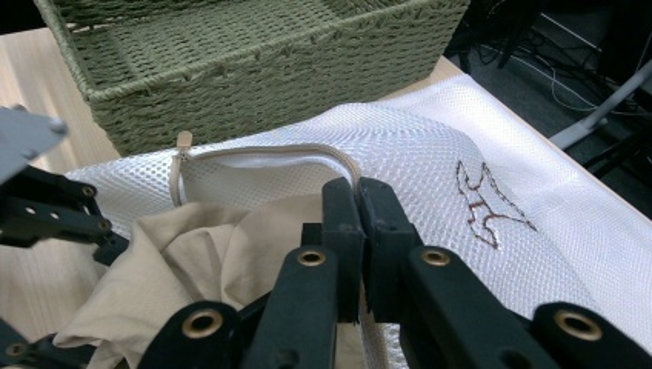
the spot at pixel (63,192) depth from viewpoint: 187 millimeters
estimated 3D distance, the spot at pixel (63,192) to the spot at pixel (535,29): 2352 millimeters
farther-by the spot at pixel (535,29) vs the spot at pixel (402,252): 1818 millimeters
